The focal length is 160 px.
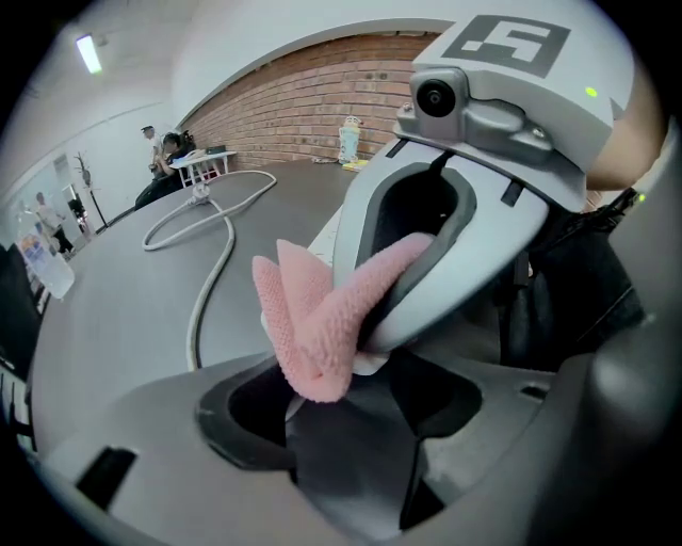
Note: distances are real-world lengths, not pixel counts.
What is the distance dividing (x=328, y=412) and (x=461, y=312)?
0.151 m

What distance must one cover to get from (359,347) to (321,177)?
20.00 inches

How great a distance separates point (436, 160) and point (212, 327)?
202mm

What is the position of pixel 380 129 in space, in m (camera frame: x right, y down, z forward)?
(0.185, -0.680, 0.620)

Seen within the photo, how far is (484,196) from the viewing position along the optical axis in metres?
0.061

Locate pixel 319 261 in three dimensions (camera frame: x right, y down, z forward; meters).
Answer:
(-0.016, -0.006, 0.109)

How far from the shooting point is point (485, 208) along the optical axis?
0.061 m

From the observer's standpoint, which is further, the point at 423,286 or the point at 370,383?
the point at 370,383

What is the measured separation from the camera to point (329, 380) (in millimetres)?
69

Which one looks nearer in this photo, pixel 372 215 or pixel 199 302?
pixel 372 215

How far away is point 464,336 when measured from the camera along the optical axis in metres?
0.122

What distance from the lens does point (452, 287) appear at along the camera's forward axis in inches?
2.49

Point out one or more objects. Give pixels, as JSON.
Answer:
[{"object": "pink cloth", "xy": [314, 321]}, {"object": "white cable", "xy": [212, 270]}, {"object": "dark table", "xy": [118, 310]}]

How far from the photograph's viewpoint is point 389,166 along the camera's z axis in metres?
0.094

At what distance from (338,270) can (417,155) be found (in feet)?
0.295

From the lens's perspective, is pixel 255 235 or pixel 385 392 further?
pixel 255 235

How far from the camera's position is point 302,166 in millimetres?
575

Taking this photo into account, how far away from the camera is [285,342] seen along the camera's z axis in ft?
0.269
